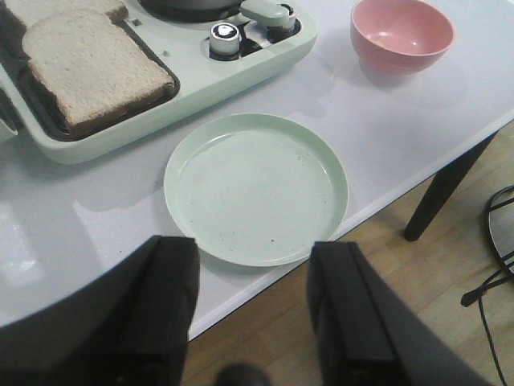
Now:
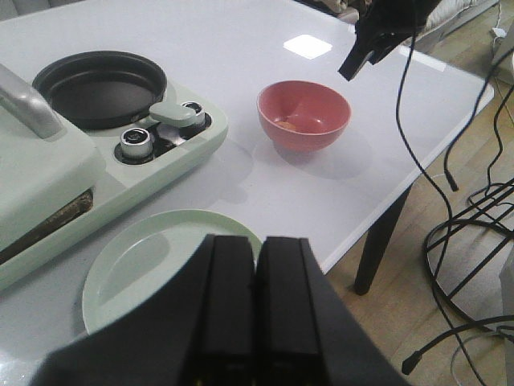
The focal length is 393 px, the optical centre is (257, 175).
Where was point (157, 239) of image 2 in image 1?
[234, 138]
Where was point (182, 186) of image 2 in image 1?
[261, 92]
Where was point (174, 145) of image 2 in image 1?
[261, 47]
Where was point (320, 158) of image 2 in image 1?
[408, 83]
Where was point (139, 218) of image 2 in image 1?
[218, 117]
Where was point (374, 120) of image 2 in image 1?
[475, 51]
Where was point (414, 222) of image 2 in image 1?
[481, 179]
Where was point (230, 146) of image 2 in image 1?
[314, 60]
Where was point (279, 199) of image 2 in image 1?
[359, 119]
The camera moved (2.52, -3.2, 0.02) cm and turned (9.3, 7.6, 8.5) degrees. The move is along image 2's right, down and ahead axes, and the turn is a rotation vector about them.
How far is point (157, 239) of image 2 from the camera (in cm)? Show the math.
In image 1: (234, 138)
Lens distortion: small
Without the rotation = (234, 138) rotated by (-9.3, -7.6, -8.5) degrees = (181, 210)
Disparity in y = 210 - 239 = -29 px
Pixels from centre = 210 - 175 = 35 px
Depth = (focal length · move down - pixels from centre · move ahead) / disparity = (393 · (-3.2) - 35 · 0.02) / (-29) = (-1257.6 - 0.7) / (-29) = -1258.3 / (-29) = 43.4 cm
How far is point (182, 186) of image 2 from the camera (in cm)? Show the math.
In image 1: (261, 92)
Lens distortion: small
Without the rotation = (261, 92) rotated by (-9.3, -7.6, -8.5) degrees = (202, 161)
Disparity in y = 161 - 186 = -25 px
Pixels from centre = 161 - 175 = -14 px
Depth = (focal length · move down - pixels from centre · move ahead) / disparity = (393 · (-3.2) - (-14) · 0.02) / (-25) = (-1257.6 - (-0.28)) / (-25) = -1257.32 / (-25) = 50.3 cm
